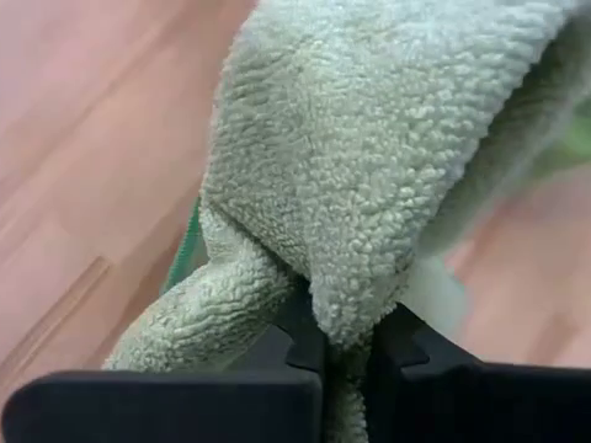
- More than 10 centimetres between the camera and the surface at (158, 224)?
- yes
- Looking at this photo, is the surface at (536, 410) or the surface at (568, 291) farther from where the picture was taken?
- the surface at (568, 291)
- Depth estimate for the surface at (379, 225), please.
- 7.1 centimetres
- Range to the surface at (291, 282)?
- 9.8 centimetres
- Distance of the surface at (117, 150) from camera < 50 centimetres?
- yes
